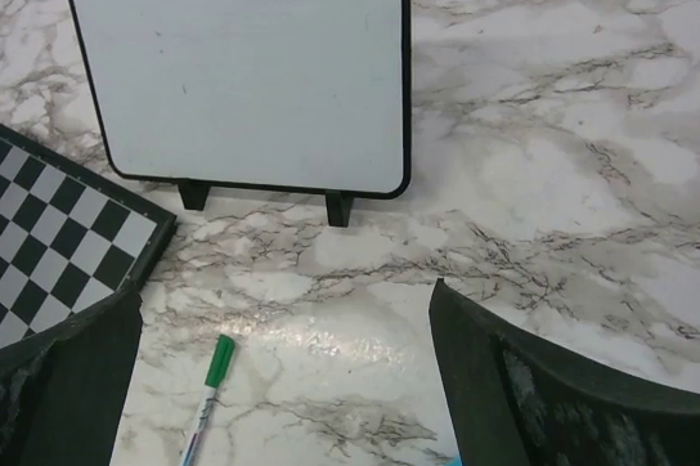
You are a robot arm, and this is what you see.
If the goal is to move the gripper away from the green cap located at (x=223, y=353), is the correct sideways direction left or right?
=> right
quick one: gripper goes right, does it move toward the whiteboard located at (x=246, y=44)?
=> no
